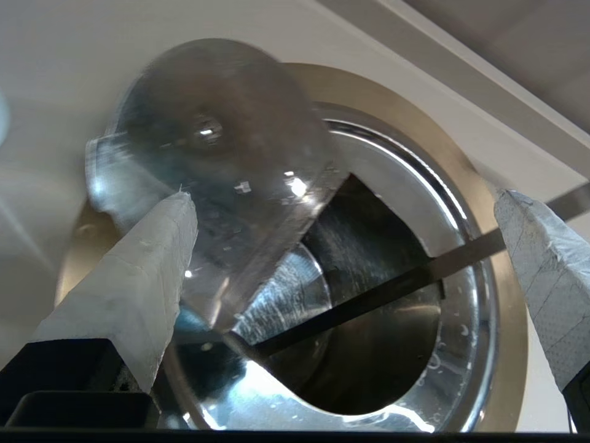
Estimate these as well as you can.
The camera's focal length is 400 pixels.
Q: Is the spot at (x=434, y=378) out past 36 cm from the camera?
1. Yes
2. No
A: 2.
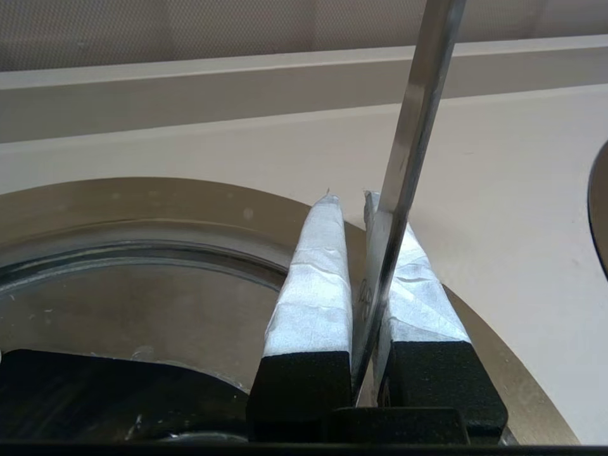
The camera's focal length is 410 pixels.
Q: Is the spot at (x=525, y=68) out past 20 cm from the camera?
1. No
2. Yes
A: 2.
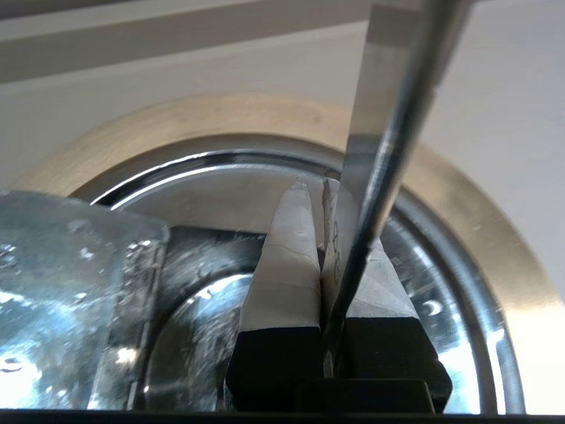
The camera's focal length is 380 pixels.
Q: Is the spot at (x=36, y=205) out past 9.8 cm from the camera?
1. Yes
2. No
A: 1.
